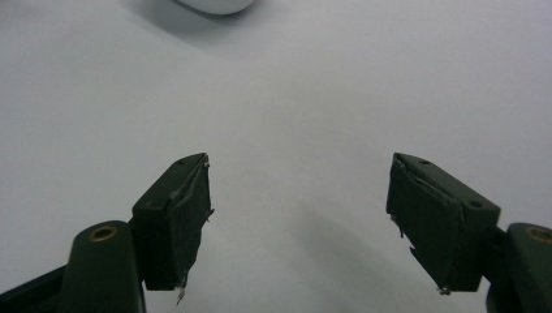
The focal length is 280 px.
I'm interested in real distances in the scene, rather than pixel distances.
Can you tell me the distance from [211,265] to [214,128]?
0.277ft

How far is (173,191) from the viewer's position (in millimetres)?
74

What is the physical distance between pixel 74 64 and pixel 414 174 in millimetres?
262

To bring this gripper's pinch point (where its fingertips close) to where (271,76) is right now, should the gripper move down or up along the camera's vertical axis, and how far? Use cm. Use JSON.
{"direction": "up", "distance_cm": 6.4}

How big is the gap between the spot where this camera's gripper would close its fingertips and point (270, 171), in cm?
5.4

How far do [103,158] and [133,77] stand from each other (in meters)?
0.072

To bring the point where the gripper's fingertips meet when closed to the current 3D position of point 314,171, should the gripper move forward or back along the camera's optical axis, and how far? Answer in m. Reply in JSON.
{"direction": "forward", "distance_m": 0.050}

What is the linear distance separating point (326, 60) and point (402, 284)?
15.3 centimetres

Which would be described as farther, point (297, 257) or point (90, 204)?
point (90, 204)

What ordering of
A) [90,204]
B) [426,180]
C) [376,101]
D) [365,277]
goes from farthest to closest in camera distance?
1. [376,101]
2. [90,204]
3. [365,277]
4. [426,180]

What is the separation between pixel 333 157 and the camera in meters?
0.167

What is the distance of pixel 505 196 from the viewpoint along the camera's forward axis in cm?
14.9

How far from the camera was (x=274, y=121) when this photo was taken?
0.600ft

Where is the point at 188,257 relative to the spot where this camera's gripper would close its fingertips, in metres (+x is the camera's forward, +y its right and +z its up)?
(-0.035, -0.033, -0.021)

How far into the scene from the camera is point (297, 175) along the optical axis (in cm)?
16.2

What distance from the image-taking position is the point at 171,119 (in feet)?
0.625

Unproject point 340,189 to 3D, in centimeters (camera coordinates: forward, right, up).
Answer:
(15.6, 3.6, -1.8)

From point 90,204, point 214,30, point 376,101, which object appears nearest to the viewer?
point 90,204

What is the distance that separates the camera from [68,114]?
0.654ft

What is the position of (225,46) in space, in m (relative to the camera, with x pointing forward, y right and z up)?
(0.226, -0.040, 0.088)

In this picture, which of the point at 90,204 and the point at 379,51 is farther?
the point at 379,51

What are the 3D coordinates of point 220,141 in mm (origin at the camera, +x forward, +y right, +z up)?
(178, -34, 9)

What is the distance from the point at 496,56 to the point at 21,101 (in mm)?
347

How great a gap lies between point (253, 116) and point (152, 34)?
0.131 metres

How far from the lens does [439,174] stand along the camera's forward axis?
83mm

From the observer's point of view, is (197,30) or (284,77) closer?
(284,77)

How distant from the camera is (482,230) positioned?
67 millimetres
